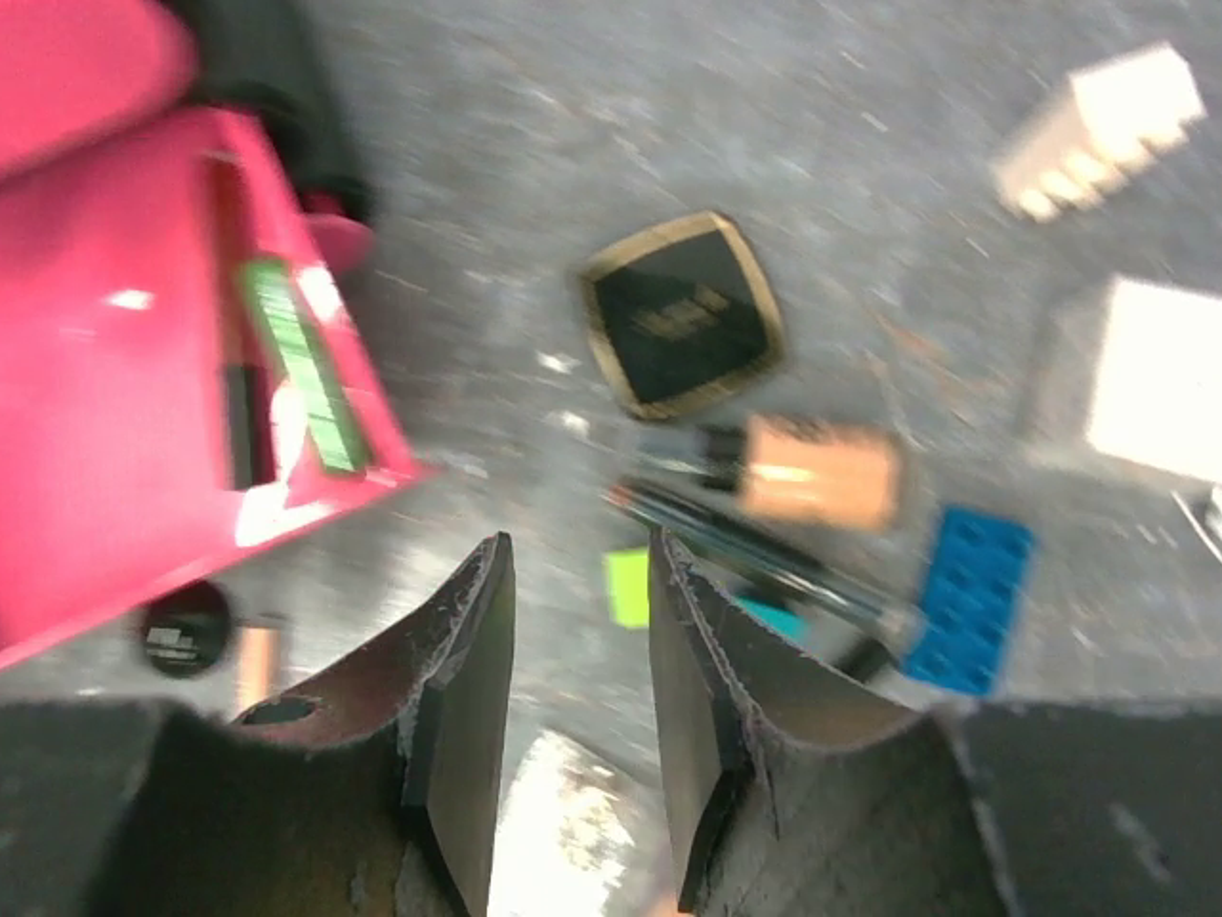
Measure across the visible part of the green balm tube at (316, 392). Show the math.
Physical size ≈ 7.1 cm
Edges: (254, 261), (355, 473)
Size in the image = √((355 - 254)² + (473 - 261)²) = 235 px
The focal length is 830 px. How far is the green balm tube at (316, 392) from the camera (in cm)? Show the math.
Depth = focal length · physical size / size in the image = 830 · 7.1 / 235 = 25.1 cm
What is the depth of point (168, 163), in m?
0.25
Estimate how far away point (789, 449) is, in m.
0.28
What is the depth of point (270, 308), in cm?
24.5
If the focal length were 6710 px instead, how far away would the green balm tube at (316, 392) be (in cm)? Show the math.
Depth = focal length · physical size / size in the image = 6710 · 7.1 / 235 = 202.7 cm
